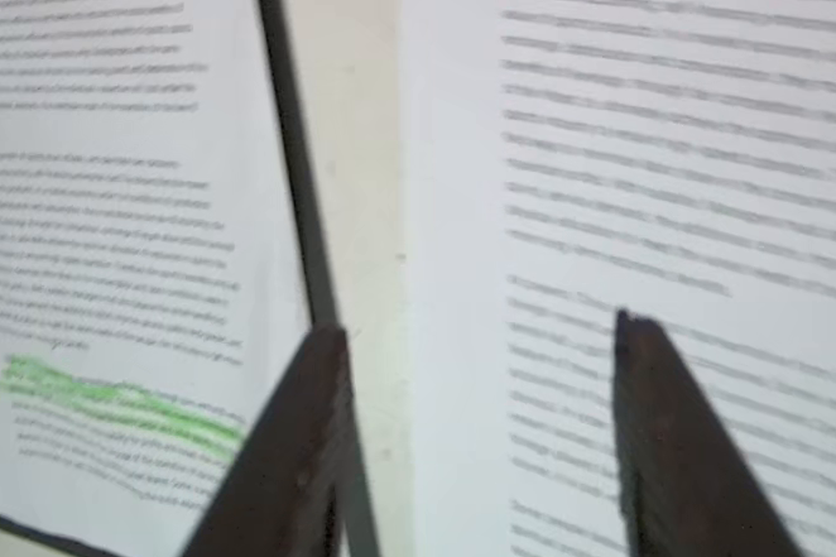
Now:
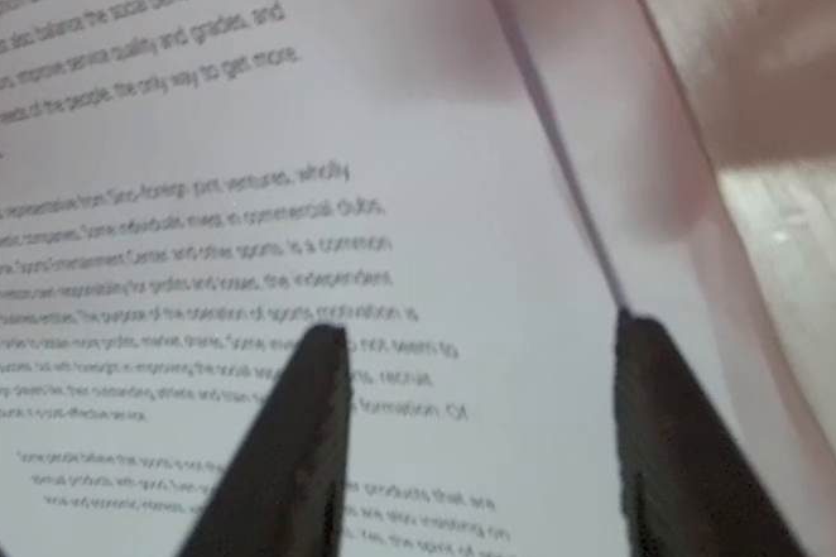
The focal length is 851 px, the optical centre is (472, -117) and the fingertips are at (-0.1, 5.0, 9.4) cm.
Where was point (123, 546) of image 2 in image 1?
out of view
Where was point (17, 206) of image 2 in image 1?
[708, 334]
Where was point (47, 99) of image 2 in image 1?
[830, 284]
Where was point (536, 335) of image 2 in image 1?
out of view
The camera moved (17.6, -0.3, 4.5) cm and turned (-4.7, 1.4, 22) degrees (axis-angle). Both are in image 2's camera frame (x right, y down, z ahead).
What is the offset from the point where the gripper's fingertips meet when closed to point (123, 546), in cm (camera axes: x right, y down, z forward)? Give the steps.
Same point in image 1: out of view, so can't triangulate
Estimated depth ≈ 20.7 cm
Right of the camera ≈ -8.5 cm
Down from the camera ≈ 15.1 cm
From the fingertips = (right, down, depth) - fingertips = (-8.5, 15.1, 20.7) - (-0.1, 5.0, 9.4) = (-8.4, 10.1, 11.3) cm
Between the fingers? no
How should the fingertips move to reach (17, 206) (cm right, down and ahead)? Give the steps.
Same point in image 1: (708, 334)
Lens distortion: small
Without the rotation = (708, 334) rotated by (4.7, -1.4, -22) degrees = (811, 136)
Parallax in x = 811 - 17 = 794 px
Pixels from centre = 811 - 472 = 339 px
Depth = (focal length · move right - pixels from centre · move ahead) / parallax = (851 · 17.6 - 339 · 4.5) / 794 = (14977.6 - 1525.5) / 794 = 13452.1 / 794 = 16.9 cm
Right of the camera ≈ -9.0 cm
Down from the camera ≈ 6.0 cm
From the fingertips = (right, down, depth) - fingertips = (-9.0, 6.0, 16.9) - (-0.1, 5.0, 9.4) = (-8.9, 1.0, 7.5) cm
Between the fingers? no
